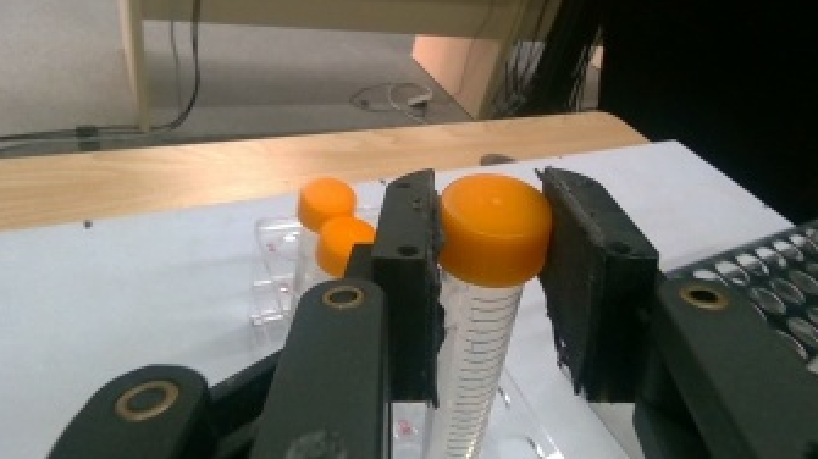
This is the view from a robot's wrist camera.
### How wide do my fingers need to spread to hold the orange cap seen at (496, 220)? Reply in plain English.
0.019 meters wide.

